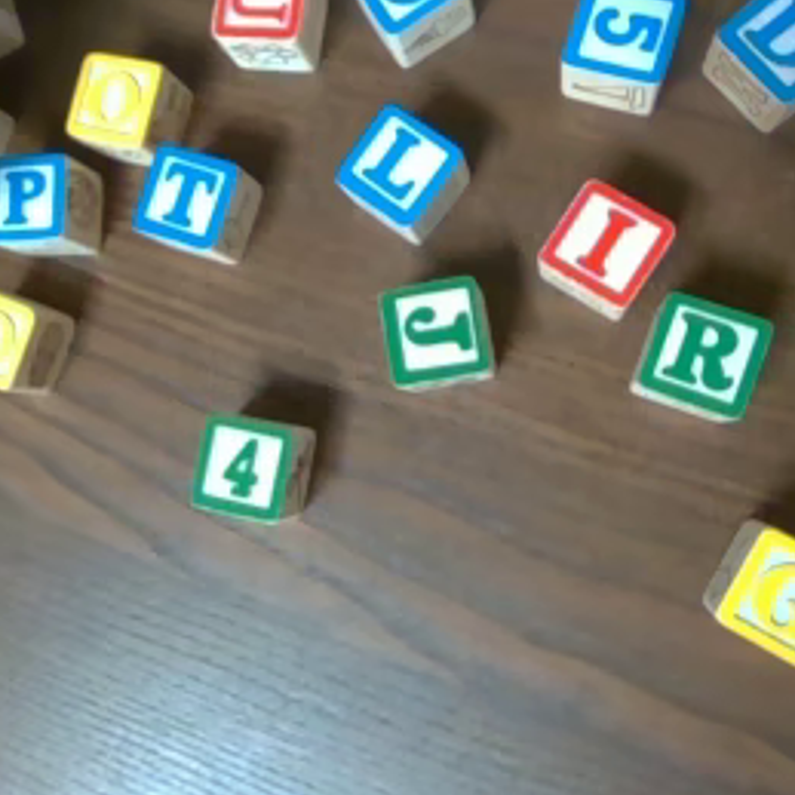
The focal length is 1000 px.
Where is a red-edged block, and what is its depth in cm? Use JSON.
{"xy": [606, 247], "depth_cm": 29.2}
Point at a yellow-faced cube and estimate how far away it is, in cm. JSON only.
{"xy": [130, 99], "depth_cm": 33.8}
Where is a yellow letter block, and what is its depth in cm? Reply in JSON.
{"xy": [778, 593], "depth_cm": 27.1}
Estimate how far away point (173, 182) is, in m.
0.330
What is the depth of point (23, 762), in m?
0.356
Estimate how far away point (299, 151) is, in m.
0.352
